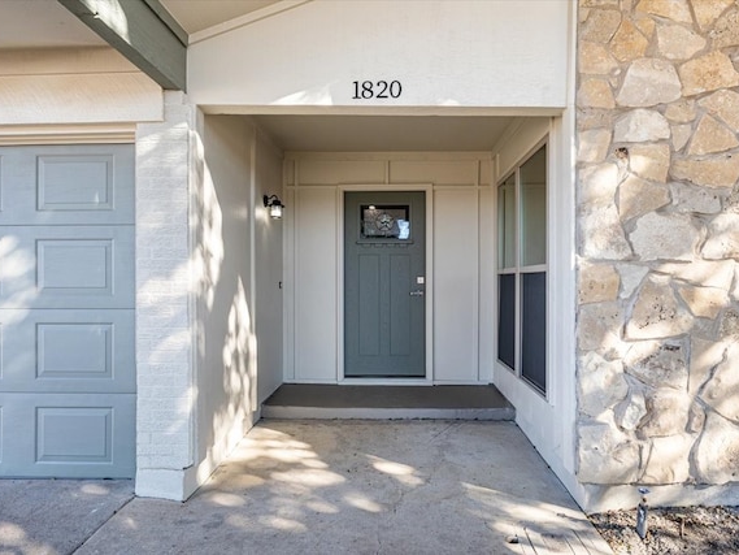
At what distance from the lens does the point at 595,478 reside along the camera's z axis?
258cm

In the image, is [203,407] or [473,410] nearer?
[203,407]

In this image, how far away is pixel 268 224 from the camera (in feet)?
14.2

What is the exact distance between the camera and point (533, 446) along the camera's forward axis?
344 cm

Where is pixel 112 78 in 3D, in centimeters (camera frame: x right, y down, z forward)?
(-143, -111, 273)

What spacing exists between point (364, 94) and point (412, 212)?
2.23 m

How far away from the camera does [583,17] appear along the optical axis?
8.56 feet

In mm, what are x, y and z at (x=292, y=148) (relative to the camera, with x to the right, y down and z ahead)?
(-734, -1233, 4678)

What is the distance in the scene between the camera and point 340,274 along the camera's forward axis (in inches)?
191

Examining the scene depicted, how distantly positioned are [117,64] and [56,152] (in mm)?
677

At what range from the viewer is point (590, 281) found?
2.61 m

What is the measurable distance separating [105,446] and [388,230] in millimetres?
3051

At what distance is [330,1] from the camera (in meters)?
2.72

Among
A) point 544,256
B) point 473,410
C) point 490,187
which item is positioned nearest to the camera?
point 544,256

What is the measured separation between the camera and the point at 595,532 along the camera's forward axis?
2387 mm

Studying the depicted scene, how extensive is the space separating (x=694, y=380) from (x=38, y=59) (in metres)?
4.02

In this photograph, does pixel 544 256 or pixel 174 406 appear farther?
pixel 544 256

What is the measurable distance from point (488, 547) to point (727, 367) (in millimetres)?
1602

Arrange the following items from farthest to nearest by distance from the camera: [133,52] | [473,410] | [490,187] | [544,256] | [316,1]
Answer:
1. [490,187]
2. [473,410]
3. [544,256]
4. [316,1]
5. [133,52]

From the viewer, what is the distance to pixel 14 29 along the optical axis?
2.47 m

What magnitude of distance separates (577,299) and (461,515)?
131cm

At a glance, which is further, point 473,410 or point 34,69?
point 473,410

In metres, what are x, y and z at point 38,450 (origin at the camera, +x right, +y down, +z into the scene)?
(-1.97, 1.03, 2.94)
